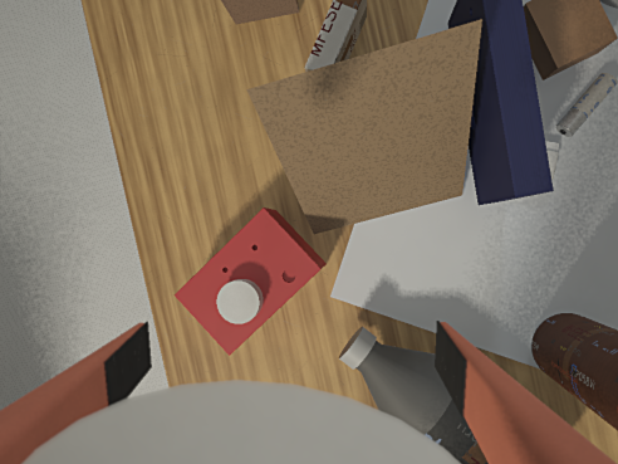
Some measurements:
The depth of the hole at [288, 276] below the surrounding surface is 4 mm.
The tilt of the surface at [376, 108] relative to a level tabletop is 60°.
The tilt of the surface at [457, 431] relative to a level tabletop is 6°.
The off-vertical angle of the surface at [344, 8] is 90°.
